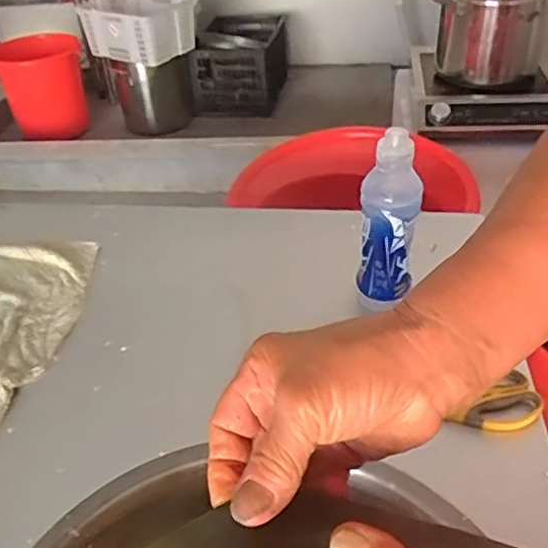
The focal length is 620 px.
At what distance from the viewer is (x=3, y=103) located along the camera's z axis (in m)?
2.442

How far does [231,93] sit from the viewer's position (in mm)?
2344

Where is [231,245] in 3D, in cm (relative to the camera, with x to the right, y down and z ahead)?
(-6.3, -4.1, 89.9)

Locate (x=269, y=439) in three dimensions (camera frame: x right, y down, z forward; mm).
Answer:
(-2, 69, 257)

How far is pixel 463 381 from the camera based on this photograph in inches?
10.62

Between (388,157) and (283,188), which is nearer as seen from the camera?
(388,157)

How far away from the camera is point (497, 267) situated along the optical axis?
282mm

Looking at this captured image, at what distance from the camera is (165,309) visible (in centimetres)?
81.7

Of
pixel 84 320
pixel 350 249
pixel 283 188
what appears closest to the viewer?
pixel 84 320

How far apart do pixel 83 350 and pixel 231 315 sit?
19.2 centimetres

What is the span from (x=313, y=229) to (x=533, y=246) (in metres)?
0.638

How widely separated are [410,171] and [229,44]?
1852 millimetres

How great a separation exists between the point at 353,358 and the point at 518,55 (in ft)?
4.246

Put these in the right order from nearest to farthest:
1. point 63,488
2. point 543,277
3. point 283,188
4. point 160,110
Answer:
point 543,277, point 63,488, point 283,188, point 160,110

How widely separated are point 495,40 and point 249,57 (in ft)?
3.882

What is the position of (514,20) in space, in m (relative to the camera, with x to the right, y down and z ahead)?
(0.501, -0.530, 1.313)

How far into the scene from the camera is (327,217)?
3.052 feet

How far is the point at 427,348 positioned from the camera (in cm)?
26.2

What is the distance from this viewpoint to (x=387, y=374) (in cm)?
25.4

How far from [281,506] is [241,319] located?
0.550 m

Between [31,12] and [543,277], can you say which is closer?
[543,277]

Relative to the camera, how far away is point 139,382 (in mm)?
711

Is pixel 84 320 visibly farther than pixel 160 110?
No
